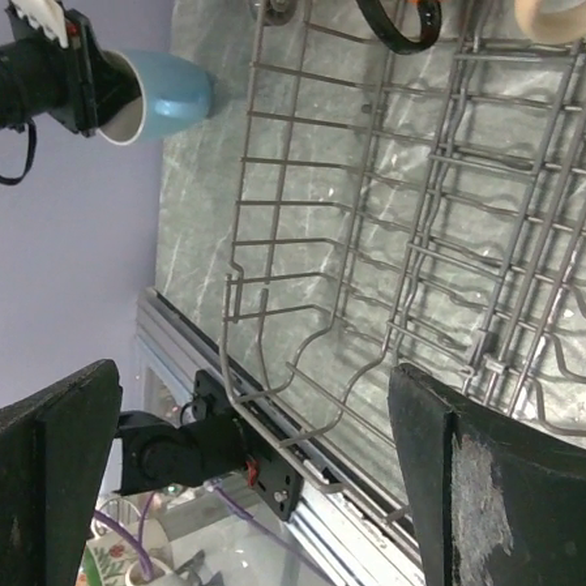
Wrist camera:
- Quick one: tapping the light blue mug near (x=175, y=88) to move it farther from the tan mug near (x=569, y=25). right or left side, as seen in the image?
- right
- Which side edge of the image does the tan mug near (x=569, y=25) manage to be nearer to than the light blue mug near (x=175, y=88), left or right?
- right
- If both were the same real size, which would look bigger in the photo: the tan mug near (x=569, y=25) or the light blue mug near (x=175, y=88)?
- the tan mug
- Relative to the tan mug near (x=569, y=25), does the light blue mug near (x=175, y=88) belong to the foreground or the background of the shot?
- the background
